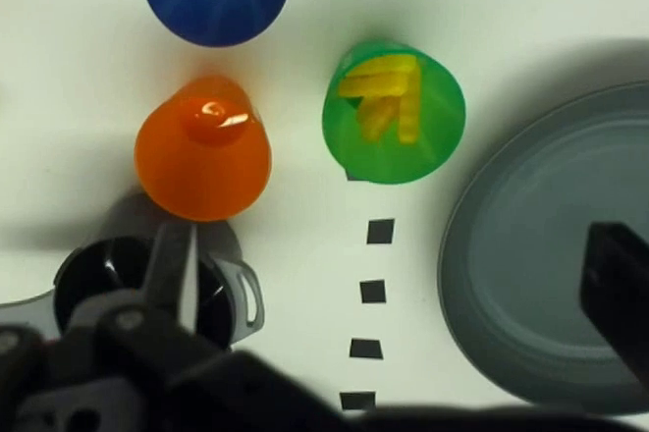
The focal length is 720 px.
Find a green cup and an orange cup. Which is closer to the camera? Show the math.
Green cup: at (391, 159), depth ~ 41.1 cm
Orange cup: at (203, 167), depth ~ 45.8 cm
Depths: 41.1 < 45.8
Closer: green cup
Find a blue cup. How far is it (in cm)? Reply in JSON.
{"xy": [216, 15], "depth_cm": 42.4}
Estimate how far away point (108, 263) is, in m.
0.47
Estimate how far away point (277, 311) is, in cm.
54.0
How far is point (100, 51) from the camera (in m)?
0.47
